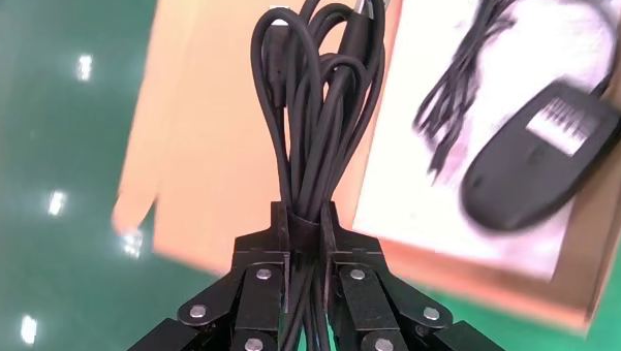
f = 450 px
Which is closer to where the photo was taken from, the spot at column 257, row 142 or the spot at column 546, row 83?
Answer: spot at column 546, row 83
Pick the farther one: the spot at column 110, row 104 or the spot at column 557, row 60.
Answer: spot at column 110, row 104
does the spot at column 93, row 284 sit further than 31cm away from the lens
Reply YES or NO.
Answer: YES
Which object lies further away from the lens, the spot at column 225, row 29 or the spot at column 519, row 211?
Answer: spot at column 225, row 29
Please determine how far apart the spot at column 557, row 60 and the spot at column 110, row 104 are. Measure in centimeters.
Answer: 48.1
